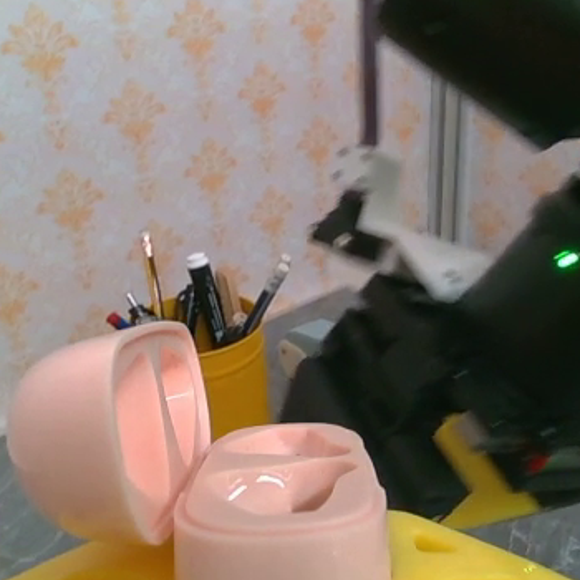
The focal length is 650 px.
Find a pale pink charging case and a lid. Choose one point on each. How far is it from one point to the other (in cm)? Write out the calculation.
Pale pink charging case: at (265, 493), depth ≈ 6.8 cm
Lid: at (106, 435), depth ≈ 6.1 cm
Offset across the image ≈ 1.6 cm
Depth offset = 6.8 - 6.1 = 0.7 cm
Total distance = √(offset across the image² + depth offset²) = √(1.6² + 0.7²) = 1.7 cm
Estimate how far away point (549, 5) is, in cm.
14.8
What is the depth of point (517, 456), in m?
0.182
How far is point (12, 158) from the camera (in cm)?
50.8
